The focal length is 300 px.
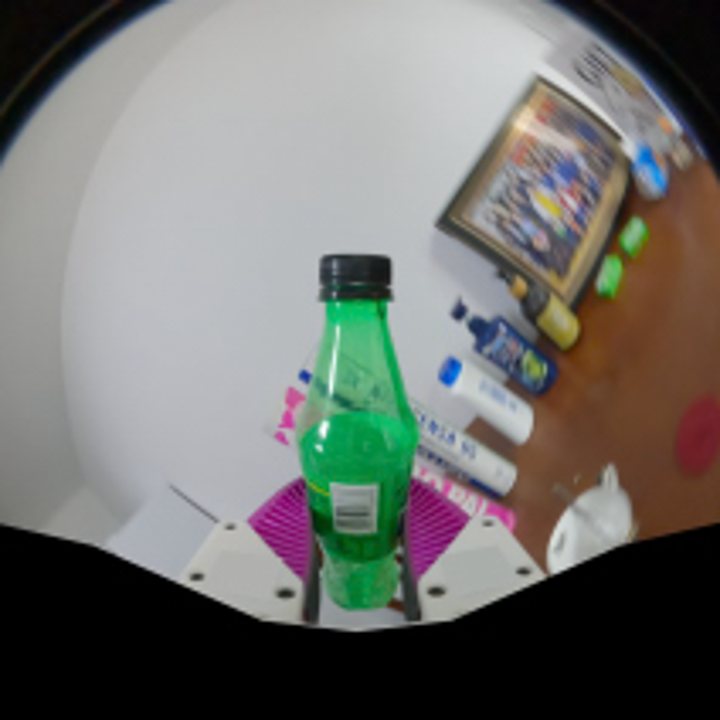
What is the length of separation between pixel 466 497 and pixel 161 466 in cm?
121.6

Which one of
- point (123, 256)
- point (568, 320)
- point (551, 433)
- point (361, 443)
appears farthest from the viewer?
point (123, 256)

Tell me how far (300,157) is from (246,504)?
3.695 ft

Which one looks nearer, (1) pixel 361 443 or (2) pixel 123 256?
(1) pixel 361 443

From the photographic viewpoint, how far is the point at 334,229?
0.63m

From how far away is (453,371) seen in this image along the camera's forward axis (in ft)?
1.55

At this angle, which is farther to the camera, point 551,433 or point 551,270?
point 551,270

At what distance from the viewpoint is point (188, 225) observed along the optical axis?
66.5 centimetres

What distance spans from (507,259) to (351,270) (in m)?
0.55

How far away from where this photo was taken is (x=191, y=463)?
943 millimetres

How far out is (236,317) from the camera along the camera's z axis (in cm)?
73.0

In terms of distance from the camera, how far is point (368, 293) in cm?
10.1

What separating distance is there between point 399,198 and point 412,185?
0.05 meters

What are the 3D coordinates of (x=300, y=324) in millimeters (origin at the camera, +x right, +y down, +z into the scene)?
(-144, -87, 710)

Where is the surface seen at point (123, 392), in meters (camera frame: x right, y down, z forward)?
(-0.955, 0.128, 0.910)

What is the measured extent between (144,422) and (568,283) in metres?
1.44

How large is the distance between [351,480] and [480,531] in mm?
52

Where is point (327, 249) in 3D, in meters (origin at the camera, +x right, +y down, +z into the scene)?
(-0.073, -0.252, 0.644)

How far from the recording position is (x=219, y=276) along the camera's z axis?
70.0 cm

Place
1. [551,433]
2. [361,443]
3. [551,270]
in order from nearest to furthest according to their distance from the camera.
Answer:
[361,443], [551,433], [551,270]

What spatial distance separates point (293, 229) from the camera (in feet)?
2.09

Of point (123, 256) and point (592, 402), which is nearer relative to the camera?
point (592, 402)

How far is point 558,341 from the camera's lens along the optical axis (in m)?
0.47
